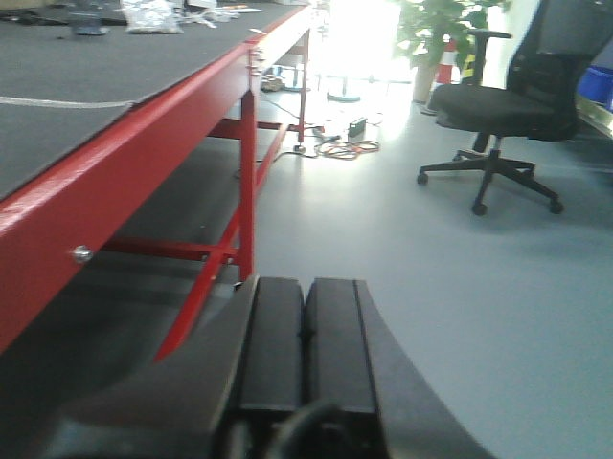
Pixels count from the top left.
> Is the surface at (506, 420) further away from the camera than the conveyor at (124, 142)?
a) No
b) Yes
b) Yes
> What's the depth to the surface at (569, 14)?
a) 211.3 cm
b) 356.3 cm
a) 211.3 cm
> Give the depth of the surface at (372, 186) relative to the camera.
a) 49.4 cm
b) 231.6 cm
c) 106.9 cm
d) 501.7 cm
b) 231.6 cm
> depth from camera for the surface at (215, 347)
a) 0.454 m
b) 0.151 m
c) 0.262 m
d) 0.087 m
d) 0.087 m
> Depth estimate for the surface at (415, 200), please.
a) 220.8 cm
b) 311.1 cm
a) 220.8 cm
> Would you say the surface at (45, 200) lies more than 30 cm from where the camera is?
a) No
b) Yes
b) Yes
